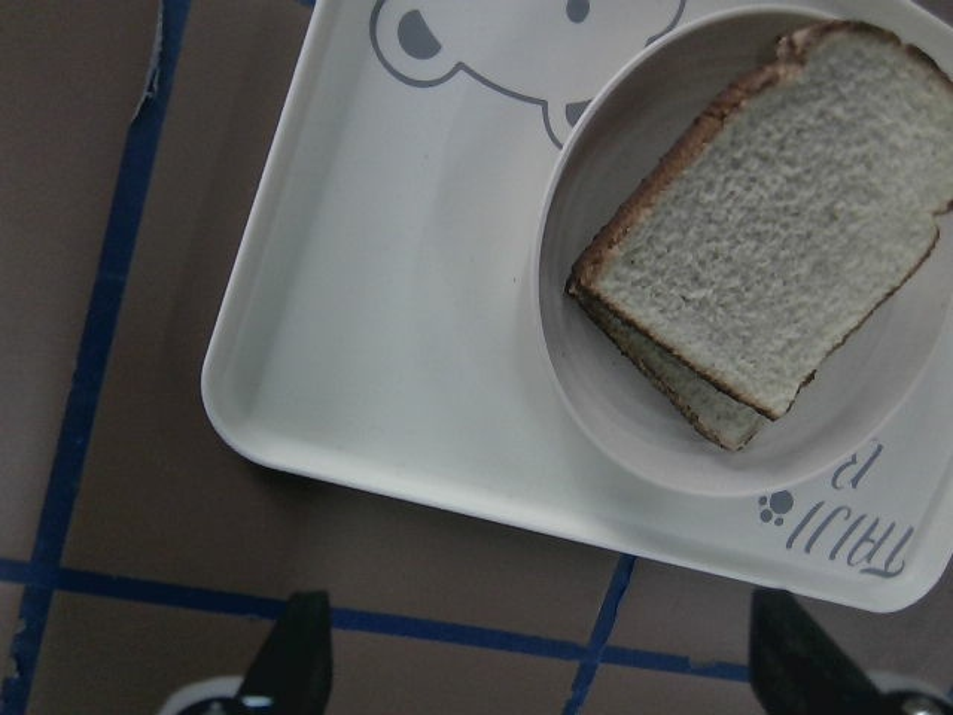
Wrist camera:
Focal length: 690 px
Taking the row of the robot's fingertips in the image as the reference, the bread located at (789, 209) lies above it.
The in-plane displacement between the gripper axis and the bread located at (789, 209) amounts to 10 cm right and 10 cm up.
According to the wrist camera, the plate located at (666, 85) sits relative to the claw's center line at 15 cm up.
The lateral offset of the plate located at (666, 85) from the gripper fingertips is 6 cm right.
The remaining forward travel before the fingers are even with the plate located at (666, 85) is 13 cm.
